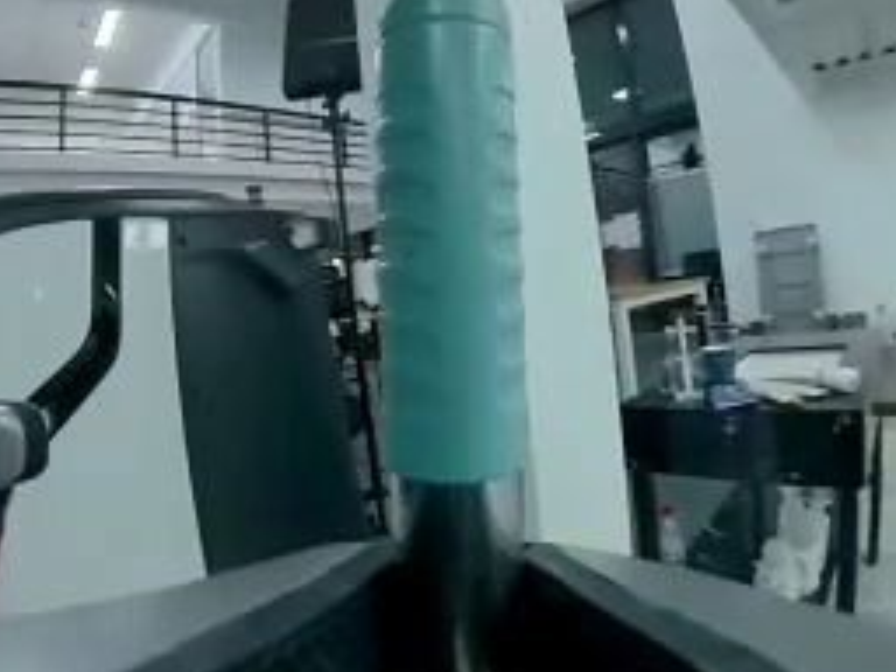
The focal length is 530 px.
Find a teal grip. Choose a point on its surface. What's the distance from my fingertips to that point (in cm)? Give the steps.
Where the fingertips would meet: at (439, 530), depth ~ 10.7 cm
Teal grip: at (442, 54), depth ~ 8.6 cm
Ahead = object depth - fingertip depth = 8.6 - 10.7 = -2.1 cm
Right of the fingertips ~ 0.2 cm
Down from the fingertips ~ -9.2 cm
Distance = sqrt(ahead**2 + right**2 + down**2) = sqrt((-2.1)**2 + 0.2**2 + (-9.2)**2) = 9.4 cm
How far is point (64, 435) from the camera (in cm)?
58.5
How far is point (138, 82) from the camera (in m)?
6.30
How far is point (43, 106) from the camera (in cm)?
460.9
